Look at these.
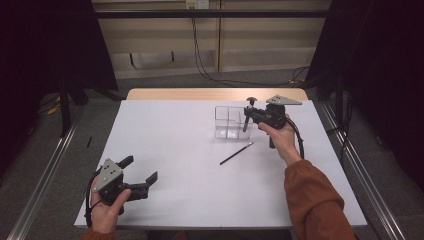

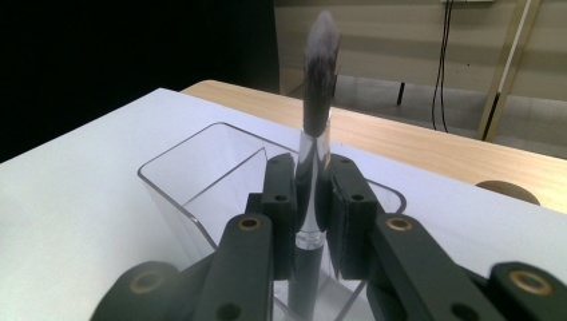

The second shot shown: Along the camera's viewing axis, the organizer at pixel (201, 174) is 18.7 cm out.
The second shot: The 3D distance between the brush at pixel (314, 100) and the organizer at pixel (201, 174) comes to 12.9 cm.
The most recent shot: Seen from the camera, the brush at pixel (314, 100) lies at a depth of 7.6 cm.
